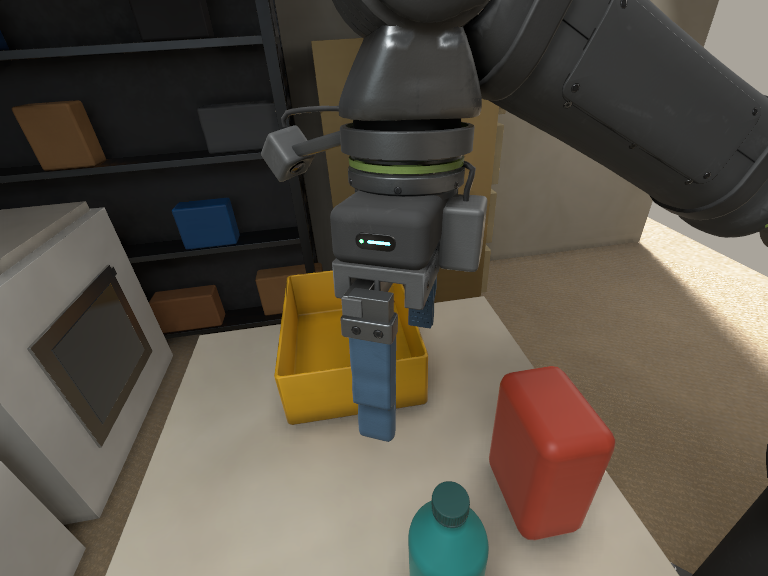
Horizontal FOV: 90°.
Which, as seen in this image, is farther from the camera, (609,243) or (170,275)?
(609,243)

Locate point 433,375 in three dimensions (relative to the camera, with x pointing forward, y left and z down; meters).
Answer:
(0.775, -0.100, 0.177)

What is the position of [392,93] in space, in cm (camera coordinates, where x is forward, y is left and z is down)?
(16.4, -0.4, -8.3)

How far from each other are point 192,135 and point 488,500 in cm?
197.9

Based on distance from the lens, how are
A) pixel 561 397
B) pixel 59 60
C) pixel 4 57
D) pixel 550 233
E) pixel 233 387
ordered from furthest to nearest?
1. pixel 550 233
2. pixel 59 60
3. pixel 4 57
4. pixel 233 387
5. pixel 561 397

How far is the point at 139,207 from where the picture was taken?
198.4 centimetres

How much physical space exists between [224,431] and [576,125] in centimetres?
71.0

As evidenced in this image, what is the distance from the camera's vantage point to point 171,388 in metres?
1.96

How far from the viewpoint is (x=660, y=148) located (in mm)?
206

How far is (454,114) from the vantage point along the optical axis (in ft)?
0.57

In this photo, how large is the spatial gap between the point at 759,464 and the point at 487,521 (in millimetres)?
1612

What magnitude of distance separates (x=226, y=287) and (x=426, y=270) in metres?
2.33

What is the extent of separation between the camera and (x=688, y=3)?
219.2 cm

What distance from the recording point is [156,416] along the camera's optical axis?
180.8cm

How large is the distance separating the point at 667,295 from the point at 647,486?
57.13 inches

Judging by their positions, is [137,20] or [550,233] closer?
[137,20]

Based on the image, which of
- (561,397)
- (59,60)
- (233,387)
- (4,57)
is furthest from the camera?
(59,60)

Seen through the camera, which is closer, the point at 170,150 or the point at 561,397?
the point at 561,397

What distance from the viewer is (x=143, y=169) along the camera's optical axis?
68.47 inches

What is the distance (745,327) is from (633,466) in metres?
1.30

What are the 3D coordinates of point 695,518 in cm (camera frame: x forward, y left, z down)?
(130.7, -106.1, 78.5)

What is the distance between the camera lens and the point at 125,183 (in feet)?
6.28

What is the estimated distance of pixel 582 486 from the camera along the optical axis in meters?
0.44
